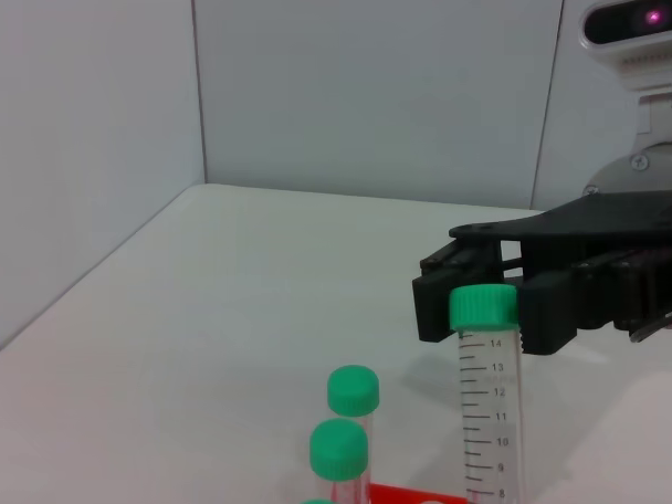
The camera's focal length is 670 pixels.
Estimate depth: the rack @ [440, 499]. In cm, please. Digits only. 30.5
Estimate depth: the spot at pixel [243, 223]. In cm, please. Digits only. 70.9
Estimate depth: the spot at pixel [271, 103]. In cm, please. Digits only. 78.6
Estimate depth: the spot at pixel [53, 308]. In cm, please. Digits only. 54.3
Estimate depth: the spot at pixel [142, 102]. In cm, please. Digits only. 65.8
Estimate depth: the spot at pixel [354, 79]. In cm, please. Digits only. 75.8
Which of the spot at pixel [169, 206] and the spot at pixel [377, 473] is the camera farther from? spot at pixel [169, 206]
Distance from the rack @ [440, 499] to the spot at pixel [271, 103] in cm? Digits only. 57.2
